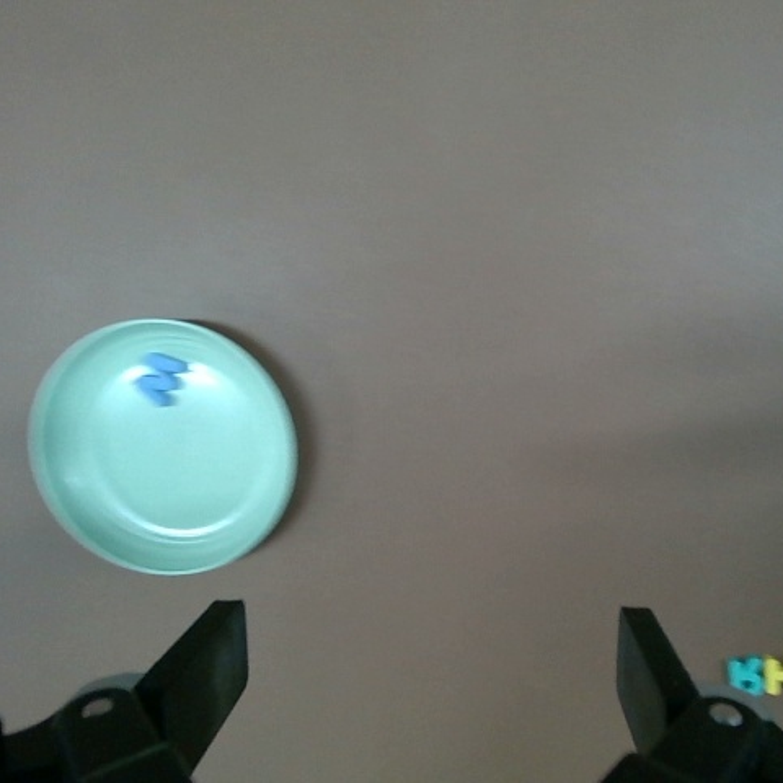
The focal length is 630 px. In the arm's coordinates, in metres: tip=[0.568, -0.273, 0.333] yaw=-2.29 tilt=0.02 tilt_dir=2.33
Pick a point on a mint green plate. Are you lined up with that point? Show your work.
Mint green plate: pixel (165, 460)
Spot straight below the gripper: (461, 432)
Gap right in the picture ≈ -0.235 m
Gap up in the picture ≈ -0.017 m
Picture right, in the arm's axes = (cos(yaw), sin(yaw)) = (cos(-2.29), sin(-2.29)) = (-0.659, -0.752)
Picture up, in the arm's axes = (-sin(yaw), cos(yaw)) = (0.752, -0.659)
Move = gap right × picture right + gap up × picture up = -0.235 × (-0.659, -0.752) + (-0.017) × (0.752, -0.659) = (0.142, 0.188) m
Goal = tip + move = (0.568, -0.273) + (0.142, 0.188) = (0.710, -0.085) m
Distance to move = √(0.142² + 0.188²) = 0.236 m
Lined up (within 0.02 m)? 0.236 ≥ 0.02, so no
